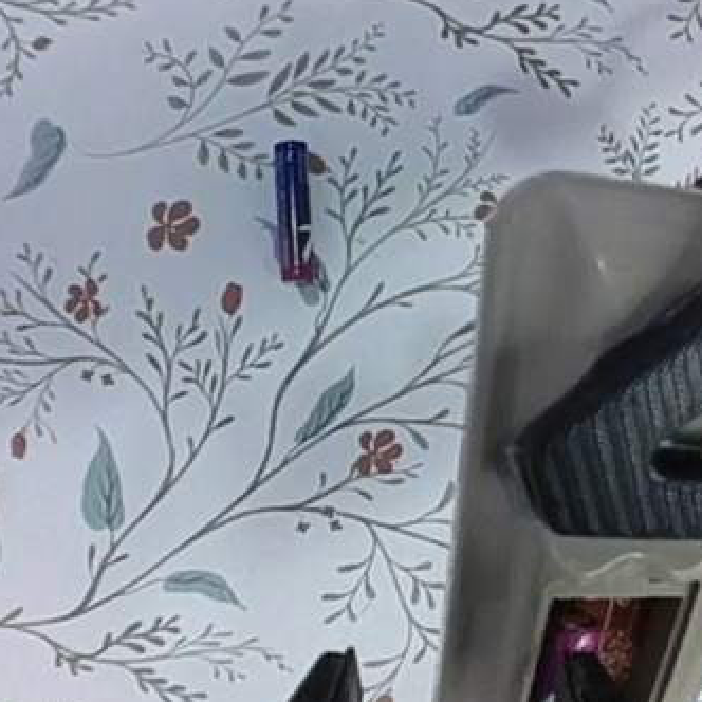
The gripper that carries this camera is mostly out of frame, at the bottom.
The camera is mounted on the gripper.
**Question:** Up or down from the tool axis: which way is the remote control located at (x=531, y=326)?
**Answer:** Up.

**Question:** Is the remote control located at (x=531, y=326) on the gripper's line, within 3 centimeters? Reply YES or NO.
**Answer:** NO.

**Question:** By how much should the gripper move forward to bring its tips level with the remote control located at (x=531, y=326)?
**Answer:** 2.1 centimeters.

